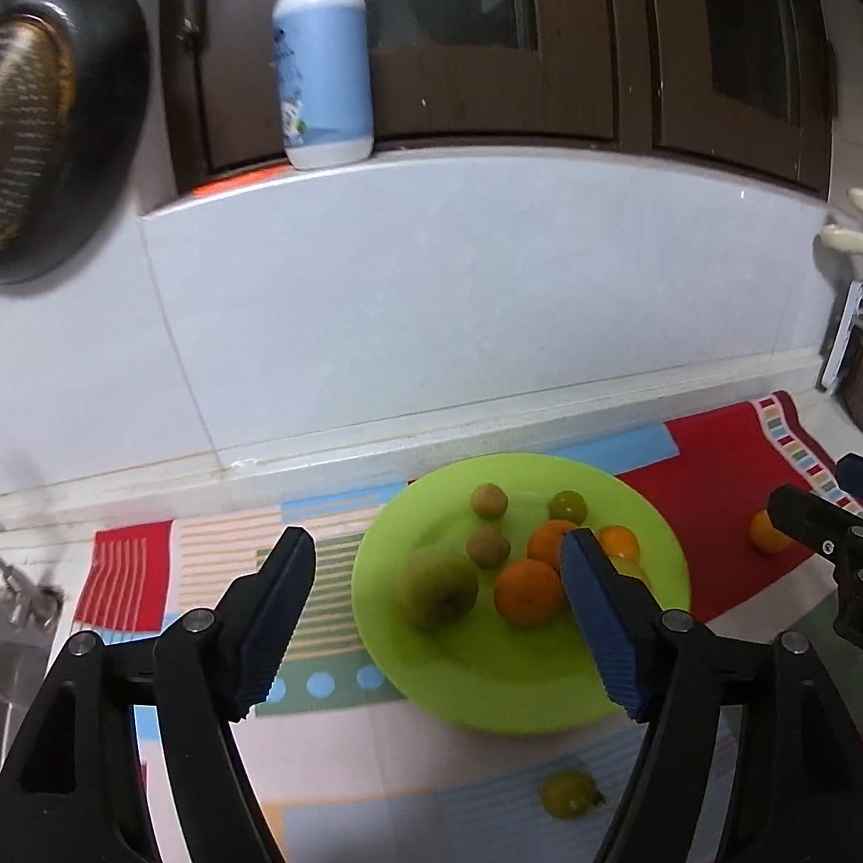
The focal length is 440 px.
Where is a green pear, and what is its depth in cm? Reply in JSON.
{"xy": [437, 588], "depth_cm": 22.8}
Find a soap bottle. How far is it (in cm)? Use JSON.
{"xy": [323, 60], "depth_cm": 18.5}
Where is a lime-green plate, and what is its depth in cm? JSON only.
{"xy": [499, 693], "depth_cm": 20.3}
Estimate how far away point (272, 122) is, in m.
0.245
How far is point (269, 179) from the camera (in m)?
0.224
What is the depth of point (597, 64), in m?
0.259
